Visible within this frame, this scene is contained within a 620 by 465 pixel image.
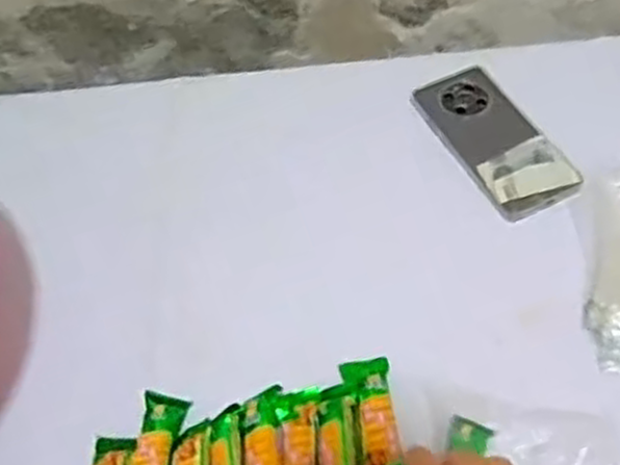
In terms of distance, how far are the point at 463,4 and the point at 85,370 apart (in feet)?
1.869

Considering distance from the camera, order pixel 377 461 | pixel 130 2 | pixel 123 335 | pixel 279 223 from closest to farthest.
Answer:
pixel 377 461 < pixel 123 335 < pixel 279 223 < pixel 130 2

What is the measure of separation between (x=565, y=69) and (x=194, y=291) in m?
0.373

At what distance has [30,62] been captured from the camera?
0.930m

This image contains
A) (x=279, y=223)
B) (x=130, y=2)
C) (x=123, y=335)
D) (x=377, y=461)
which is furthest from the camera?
(x=130, y=2)

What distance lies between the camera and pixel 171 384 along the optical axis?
0.568 metres

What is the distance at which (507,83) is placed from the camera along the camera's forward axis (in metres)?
0.698

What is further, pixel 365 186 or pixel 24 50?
pixel 24 50

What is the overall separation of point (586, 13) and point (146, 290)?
1.878ft

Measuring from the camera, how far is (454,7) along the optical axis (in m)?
0.888

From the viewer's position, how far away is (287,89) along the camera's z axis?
0.724 m

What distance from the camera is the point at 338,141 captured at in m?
0.693

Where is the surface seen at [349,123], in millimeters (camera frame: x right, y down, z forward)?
(35, -95, 701)

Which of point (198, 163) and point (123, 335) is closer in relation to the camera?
point (123, 335)

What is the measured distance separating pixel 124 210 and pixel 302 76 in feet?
0.646

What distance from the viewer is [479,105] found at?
68.7 centimetres

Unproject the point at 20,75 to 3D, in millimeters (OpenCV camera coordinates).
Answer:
(-319, -175, 938)

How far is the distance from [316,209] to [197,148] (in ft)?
0.386

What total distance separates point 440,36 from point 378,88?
24.3cm

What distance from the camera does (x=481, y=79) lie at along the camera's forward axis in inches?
27.64

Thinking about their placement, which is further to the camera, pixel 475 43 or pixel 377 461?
pixel 475 43

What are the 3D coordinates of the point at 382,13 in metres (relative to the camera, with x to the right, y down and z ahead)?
(0.081, -0.244, 0.890)

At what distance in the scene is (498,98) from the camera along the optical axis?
0.690 m
